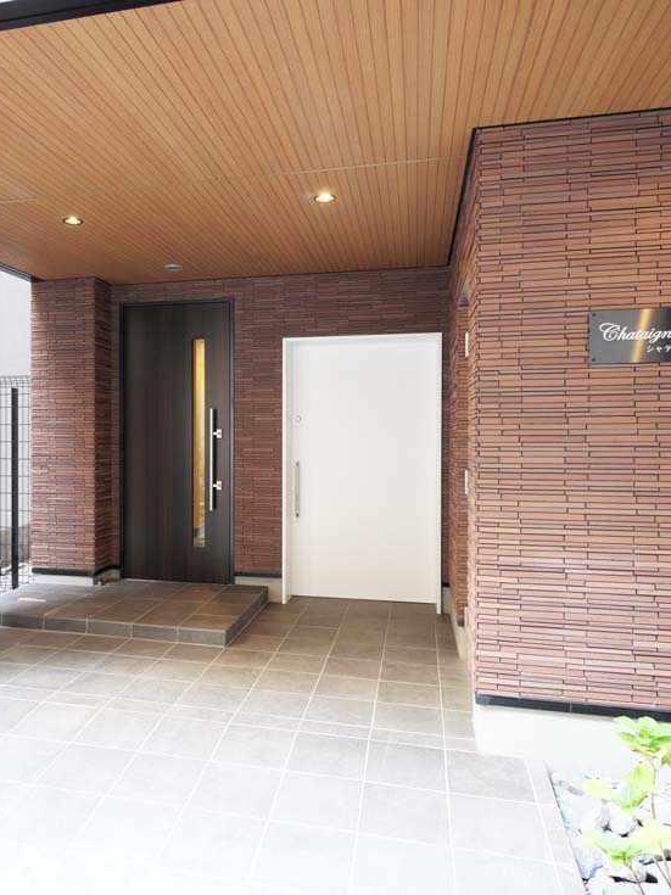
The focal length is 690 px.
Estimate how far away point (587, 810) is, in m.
2.376
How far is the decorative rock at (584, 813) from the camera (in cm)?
241.9
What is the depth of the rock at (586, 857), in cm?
218.7
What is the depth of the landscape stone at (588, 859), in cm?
218.7
